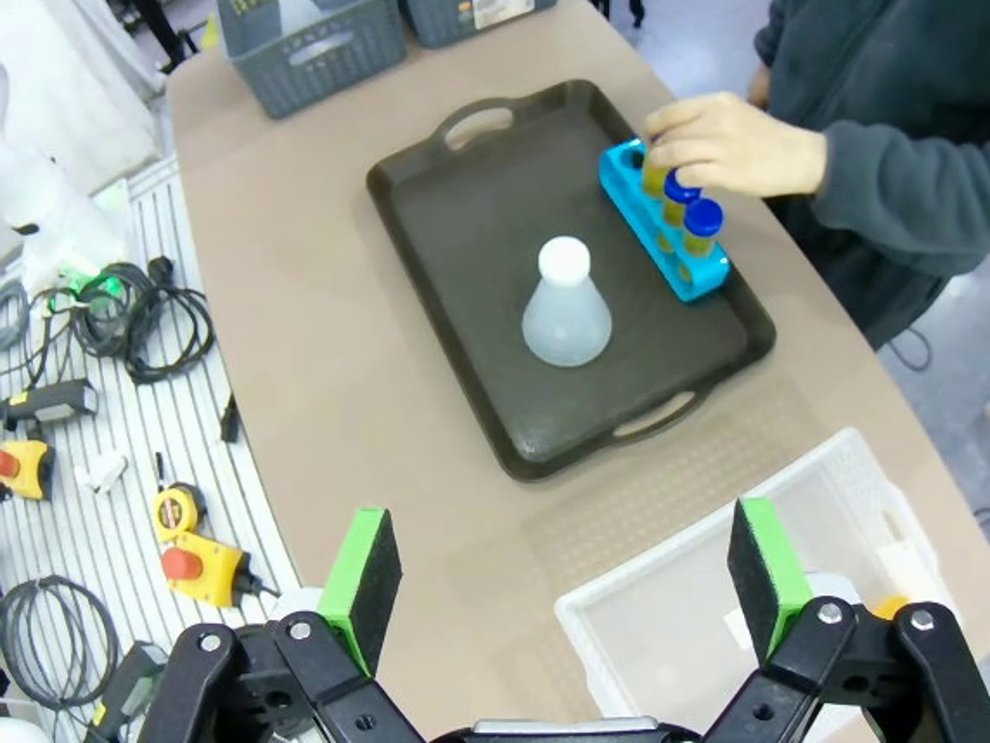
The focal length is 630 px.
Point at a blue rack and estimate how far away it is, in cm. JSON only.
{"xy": [694, 276], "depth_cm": 56.3}
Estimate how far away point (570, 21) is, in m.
0.775
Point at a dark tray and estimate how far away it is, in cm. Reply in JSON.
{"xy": [471, 201], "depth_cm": 66.4}
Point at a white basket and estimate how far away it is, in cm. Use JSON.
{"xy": [655, 629], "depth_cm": 50.3}
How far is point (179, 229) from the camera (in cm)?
83.7
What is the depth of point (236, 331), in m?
0.624
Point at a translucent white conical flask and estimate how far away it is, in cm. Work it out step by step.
Location: (566, 317)
Edge pixels: (534, 293), (610, 313)
Apparent span = √((610 - 534)² + (313 - 293)²) = 79 px
Real span ≈ 7.1 cm
Distance from the camera = focal length × real span / apparent span = 630 × 7.1 / 79 = 56.6 cm
